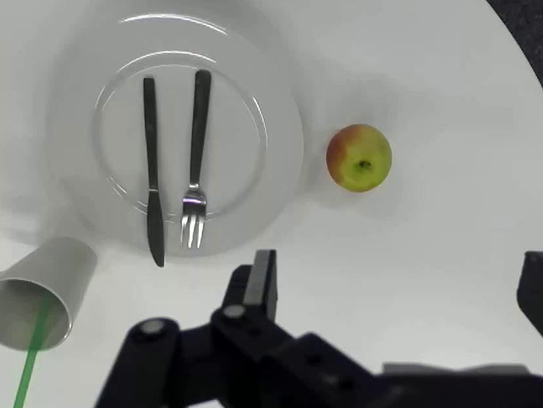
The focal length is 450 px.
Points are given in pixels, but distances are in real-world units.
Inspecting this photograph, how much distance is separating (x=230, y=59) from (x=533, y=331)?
0.523m

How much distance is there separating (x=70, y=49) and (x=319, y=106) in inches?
9.72

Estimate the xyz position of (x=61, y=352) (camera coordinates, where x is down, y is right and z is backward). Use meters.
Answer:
(0.189, -0.266, -0.591)

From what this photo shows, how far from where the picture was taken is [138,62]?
44.6 centimetres

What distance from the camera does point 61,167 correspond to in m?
0.485

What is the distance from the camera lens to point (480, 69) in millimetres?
447

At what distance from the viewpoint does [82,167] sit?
0.484m

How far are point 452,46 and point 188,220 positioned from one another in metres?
0.329

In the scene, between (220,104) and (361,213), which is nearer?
(220,104)

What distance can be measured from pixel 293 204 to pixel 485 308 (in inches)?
11.57

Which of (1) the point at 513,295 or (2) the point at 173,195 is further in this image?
(1) the point at 513,295

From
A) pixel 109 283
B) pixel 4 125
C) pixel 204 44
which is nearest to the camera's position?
pixel 204 44

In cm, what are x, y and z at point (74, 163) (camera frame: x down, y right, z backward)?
(-4.2, -20.3, -48.3)

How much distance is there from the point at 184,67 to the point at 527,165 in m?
0.388

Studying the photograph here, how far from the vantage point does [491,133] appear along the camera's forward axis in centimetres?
47.3

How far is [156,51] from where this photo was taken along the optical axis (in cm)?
44.2

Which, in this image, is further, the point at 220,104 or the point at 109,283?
the point at 109,283

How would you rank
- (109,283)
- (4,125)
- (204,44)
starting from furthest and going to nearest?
(109,283)
(4,125)
(204,44)

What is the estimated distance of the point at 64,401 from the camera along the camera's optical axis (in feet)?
2.044

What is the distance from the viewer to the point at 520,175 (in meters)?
0.491

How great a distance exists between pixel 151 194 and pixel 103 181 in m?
0.052

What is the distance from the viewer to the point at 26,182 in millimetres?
501

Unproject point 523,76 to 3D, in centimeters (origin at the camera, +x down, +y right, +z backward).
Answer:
(-13.3, 26.3, -44.8)
